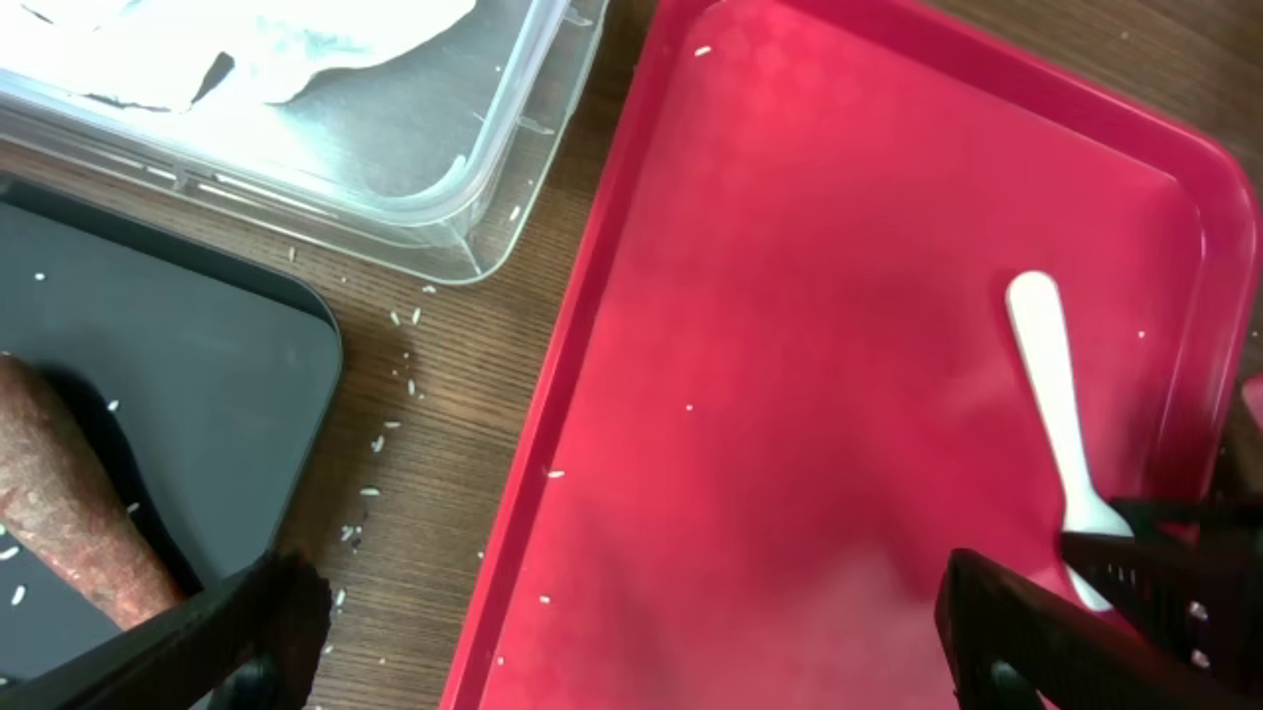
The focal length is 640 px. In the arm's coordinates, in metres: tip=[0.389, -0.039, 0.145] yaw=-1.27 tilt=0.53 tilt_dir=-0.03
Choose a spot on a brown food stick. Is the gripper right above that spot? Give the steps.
Brown food stick: pixel (79, 533)
Spot straight below the gripper: (556, 464)
Offset right in the picture ≈ -0.149 m
Offset up in the picture ≈ -0.018 m
Picture right, in the arm's axes = (cos(yaw), sin(yaw)) = (cos(-1.27), sin(-1.27)) = (0.296, -0.955)
Picture up, in the arm's axes = (-sin(yaw), cos(yaw)) = (0.955, 0.296)
Move = offset right × picture right + offset up × picture up = -0.149 × (0.296, -0.955) + (-0.018) × (0.955, 0.296) = (-0.061, 0.137) m
Target = tip + move = (0.389, -0.039) + (-0.061, 0.137) = (0.328, 0.098) m
Distance to move = √((-0.061)² + 0.137²) = 0.150 m
Lined up (within 0.02 m)? 0.150 ≥ 0.02, so no
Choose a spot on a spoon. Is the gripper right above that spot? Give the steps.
Spoon: pixel (1046, 397)
Spot straight below the gripper: (556, 464)
Offset right in the picture ≈ 0.215 m
Offset up in the picture ≈ 0.025 m
Picture right, in the arm's axes = (cos(yaw), sin(yaw)) = (cos(-1.27), sin(-1.27)) = (0.296, -0.955)
Picture up, in the arm's axes = (-sin(yaw), cos(yaw)) = (0.955, 0.296)
Move = offset right × picture right + offset up × picture up = 0.215 × (0.296, -0.955) + 0.025 × (0.955, 0.296) = (0.088, -0.198) m
Target = tip + move = (0.389, -0.039) + (0.088, -0.198) = (0.477, -0.237) m
Distance to move = √(0.088² + (-0.198)²) = 0.217 m
Lined up (within 0.02 m)? 0.217 ≥ 0.02, so no
